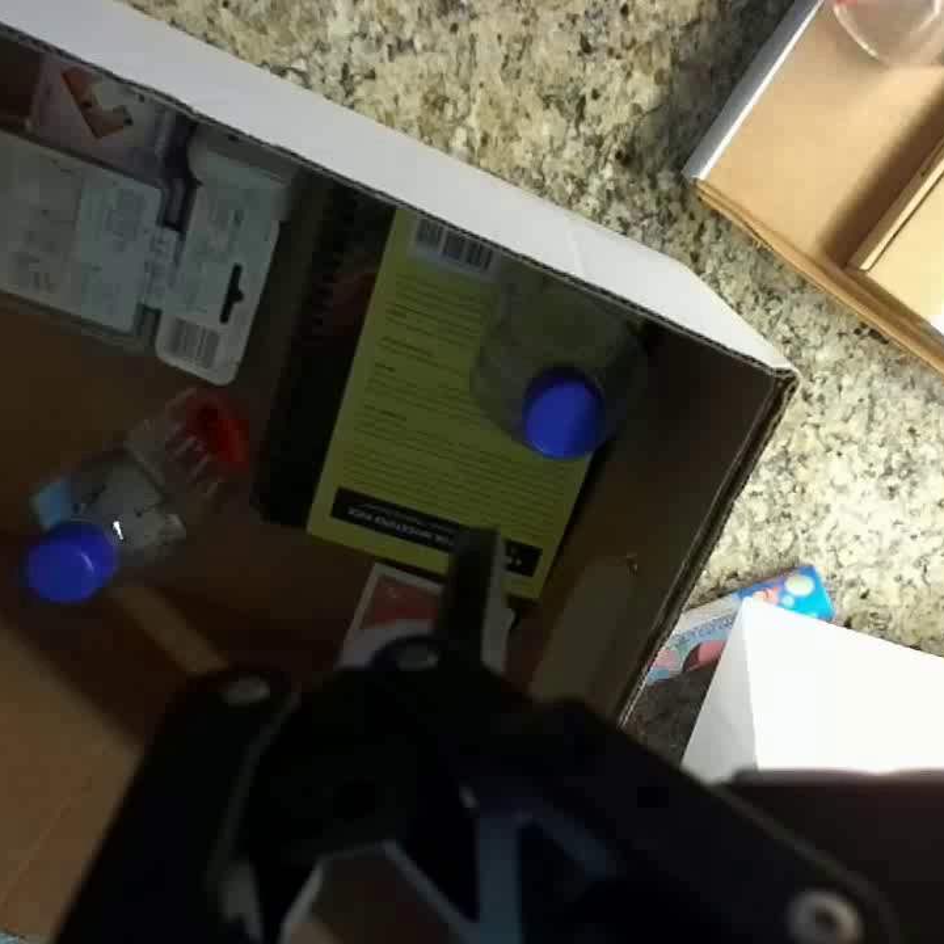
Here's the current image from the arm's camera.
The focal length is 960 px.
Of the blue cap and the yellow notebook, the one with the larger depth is the yellow notebook.
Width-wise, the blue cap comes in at 2.9 centimeters.
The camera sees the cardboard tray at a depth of 53.9 centimeters.
